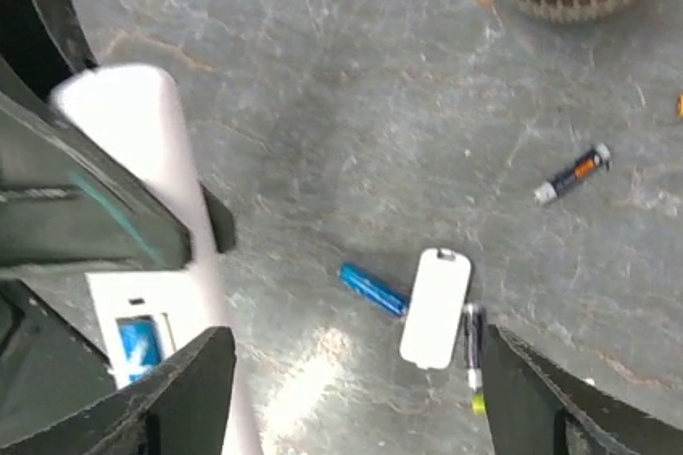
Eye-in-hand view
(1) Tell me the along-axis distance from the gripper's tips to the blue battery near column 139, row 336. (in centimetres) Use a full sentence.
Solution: The axial distance from the jaws to the blue battery near column 139, row 336 is 2.9 centimetres.
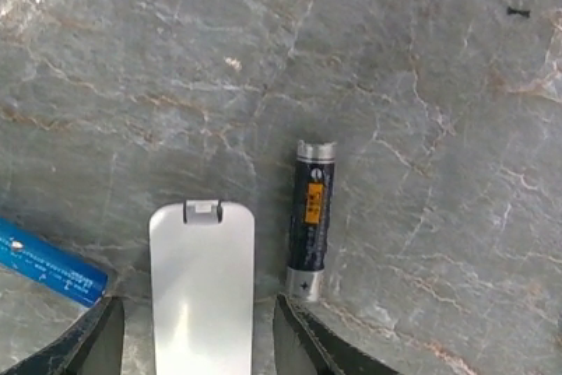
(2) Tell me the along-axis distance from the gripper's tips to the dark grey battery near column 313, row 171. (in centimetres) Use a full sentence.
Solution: The axial distance from the jaws to the dark grey battery near column 313, row 171 is 2.0 centimetres.
